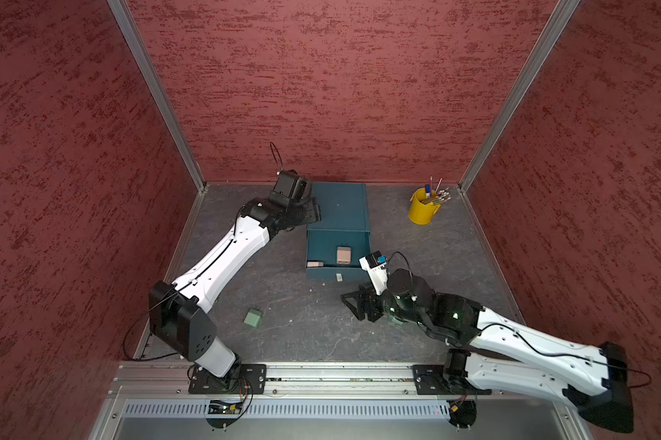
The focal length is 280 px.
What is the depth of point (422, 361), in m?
0.795
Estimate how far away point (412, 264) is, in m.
0.993
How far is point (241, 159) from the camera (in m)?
1.169
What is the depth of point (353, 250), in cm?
83.4
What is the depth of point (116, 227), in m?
0.755
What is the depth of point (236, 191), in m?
1.213
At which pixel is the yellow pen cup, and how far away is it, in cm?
(420, 213), 105.9 cm
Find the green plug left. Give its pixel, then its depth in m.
(253, 318), 0.842 m
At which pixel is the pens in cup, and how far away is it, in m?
(438, 195), 0.968 m
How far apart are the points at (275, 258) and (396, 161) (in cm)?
64.5
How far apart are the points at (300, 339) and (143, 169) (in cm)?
72.2
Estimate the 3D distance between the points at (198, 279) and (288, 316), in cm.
48.6
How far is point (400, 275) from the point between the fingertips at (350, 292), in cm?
20.1
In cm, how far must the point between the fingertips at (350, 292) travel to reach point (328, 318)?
20.7
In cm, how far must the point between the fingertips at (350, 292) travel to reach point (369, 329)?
21.5
